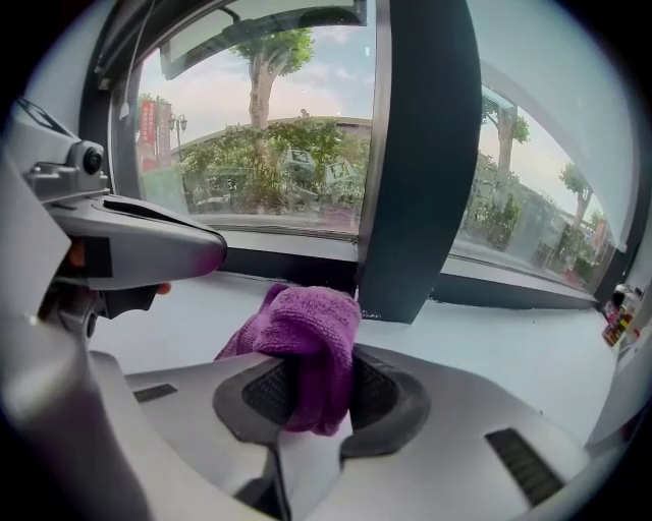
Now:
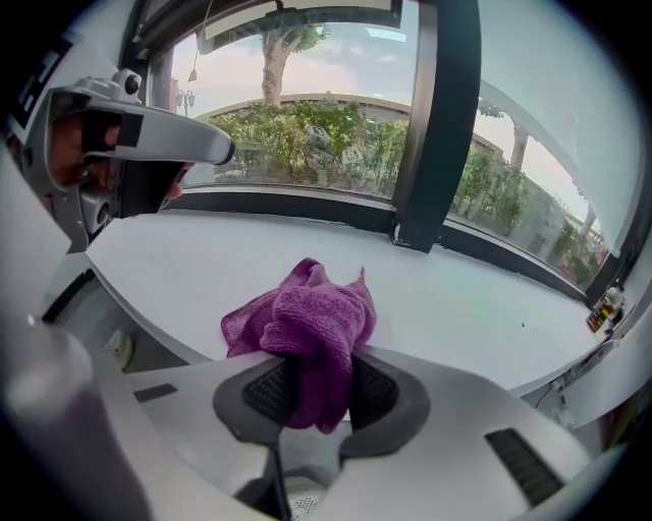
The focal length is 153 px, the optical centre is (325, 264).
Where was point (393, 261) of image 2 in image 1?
hidden
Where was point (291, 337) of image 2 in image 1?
on the gripper
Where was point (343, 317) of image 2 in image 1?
on the gripper
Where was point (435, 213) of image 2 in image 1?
[420, 268]
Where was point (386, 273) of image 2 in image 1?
hidden
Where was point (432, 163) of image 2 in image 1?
[408, 177]
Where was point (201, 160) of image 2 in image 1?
moved
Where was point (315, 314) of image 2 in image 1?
on the gripper
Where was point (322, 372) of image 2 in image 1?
on the gripper
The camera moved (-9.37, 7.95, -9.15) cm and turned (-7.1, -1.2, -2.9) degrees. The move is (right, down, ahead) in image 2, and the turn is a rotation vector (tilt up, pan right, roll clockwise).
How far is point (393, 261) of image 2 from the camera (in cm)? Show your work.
Same point in image 1: hidden, so can't triangulate
Estimated depth: about 23.9 cm
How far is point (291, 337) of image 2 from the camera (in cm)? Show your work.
Same point in image 1: it moves with the camera, so can't triangulate
Estimated depth: about 7.8 cm
